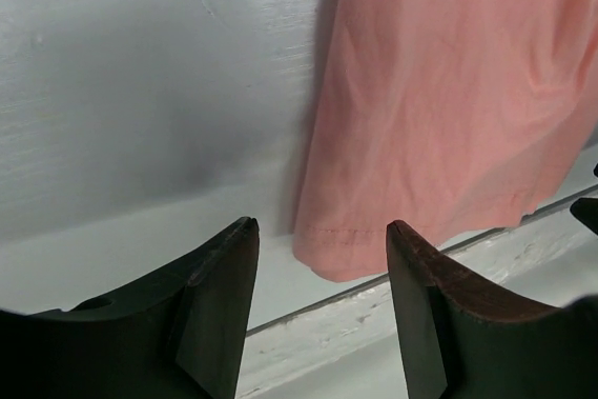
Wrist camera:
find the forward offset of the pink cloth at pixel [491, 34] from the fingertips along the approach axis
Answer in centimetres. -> About 5.7 centimetres along the axis.
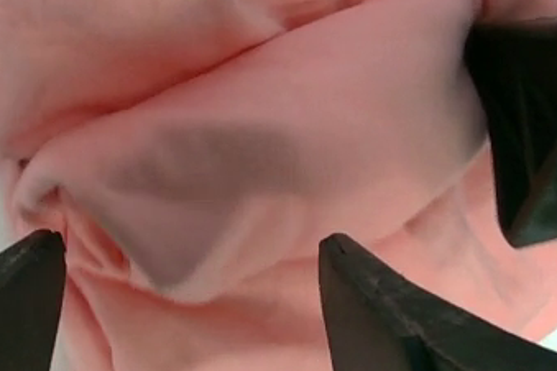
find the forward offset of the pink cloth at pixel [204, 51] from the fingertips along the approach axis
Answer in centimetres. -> About 4.9 centimetres along the axis.
